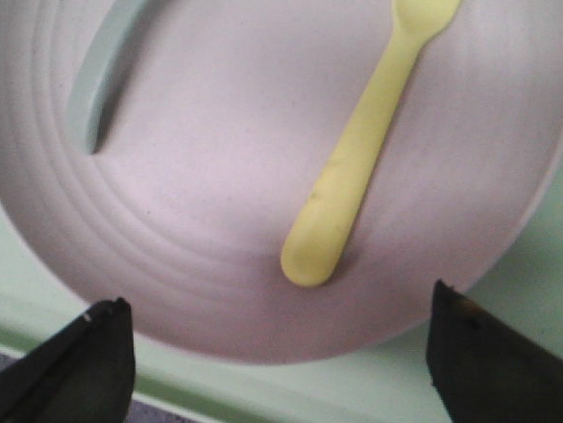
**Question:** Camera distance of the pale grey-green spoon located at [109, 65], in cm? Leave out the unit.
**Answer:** 19.6

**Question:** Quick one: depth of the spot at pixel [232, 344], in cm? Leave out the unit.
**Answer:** 17.6

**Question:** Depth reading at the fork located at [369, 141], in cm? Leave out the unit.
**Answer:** 18.7

